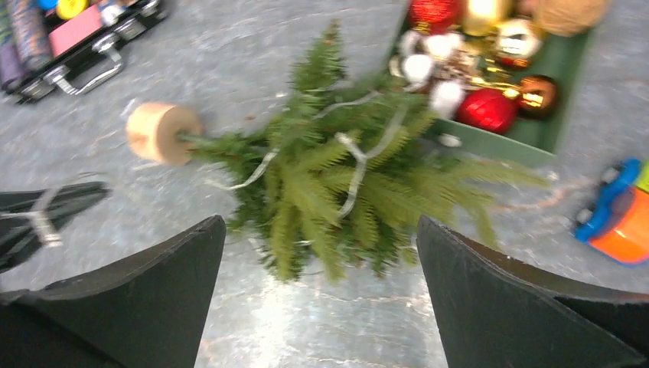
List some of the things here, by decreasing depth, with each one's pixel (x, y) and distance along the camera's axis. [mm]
1. pink block: [76, 29]; 516 mm
2. black case: [103, 46]; 484 mm
3. white ornament: [408, 42]; 366 mm
4. green ornament box: [531, 143]; 350 mm
5. white ornament: [441, 47]; 349 mm
6. white ornament: [417, 69]; 334 mm
7. gold christmas ball: [516, 41]; 332 mm
8. white ornament: [446, 96]; 329 mm
9. brown christmas ball: [538, 98]; 325 mm
10. red christmas ball: [487, 109]; 323 mm
11. orange and blue toy: [617, 225]; 287 mm
12. white string: [362, 158]; 244 mm
13. small artificial christmas tree: [347, 178]; 239 mm

